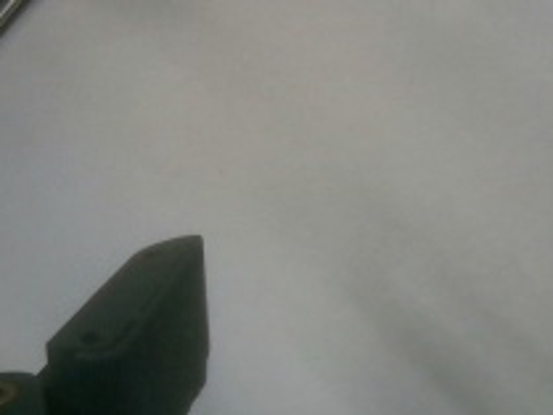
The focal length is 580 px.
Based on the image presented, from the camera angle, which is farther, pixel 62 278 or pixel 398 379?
pixel 62 278

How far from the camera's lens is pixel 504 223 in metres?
0.161

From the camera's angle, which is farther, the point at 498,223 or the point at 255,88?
the point at 255,88

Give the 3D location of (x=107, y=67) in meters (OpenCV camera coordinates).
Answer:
(-0.056, -0.047, 0.204)

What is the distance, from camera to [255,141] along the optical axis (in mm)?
184

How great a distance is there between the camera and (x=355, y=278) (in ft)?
0.539

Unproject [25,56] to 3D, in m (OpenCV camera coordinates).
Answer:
(-0.086, -0.052, 0.211)

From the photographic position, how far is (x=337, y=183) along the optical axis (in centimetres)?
17.4

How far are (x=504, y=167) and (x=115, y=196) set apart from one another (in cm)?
12.0

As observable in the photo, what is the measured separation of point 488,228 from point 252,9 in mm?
108

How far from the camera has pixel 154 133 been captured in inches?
7.56

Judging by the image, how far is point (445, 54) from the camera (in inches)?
7.11

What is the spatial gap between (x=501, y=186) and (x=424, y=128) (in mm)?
29

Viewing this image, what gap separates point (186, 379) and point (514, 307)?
0.102 metres

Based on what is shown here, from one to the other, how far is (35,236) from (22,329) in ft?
0.095

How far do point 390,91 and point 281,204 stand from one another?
0.163 feet

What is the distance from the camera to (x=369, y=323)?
160mm

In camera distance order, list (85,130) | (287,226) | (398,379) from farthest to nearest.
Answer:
(85,130) > (287,226) > (398,379)

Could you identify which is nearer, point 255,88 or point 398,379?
point 398,379

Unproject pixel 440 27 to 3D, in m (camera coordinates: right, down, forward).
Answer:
(0.053, -0.058, 0.184)

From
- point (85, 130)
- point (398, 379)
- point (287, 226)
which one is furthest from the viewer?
point (85, 130)

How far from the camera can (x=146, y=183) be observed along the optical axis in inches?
7.36

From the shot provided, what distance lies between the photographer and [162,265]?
8.9cm
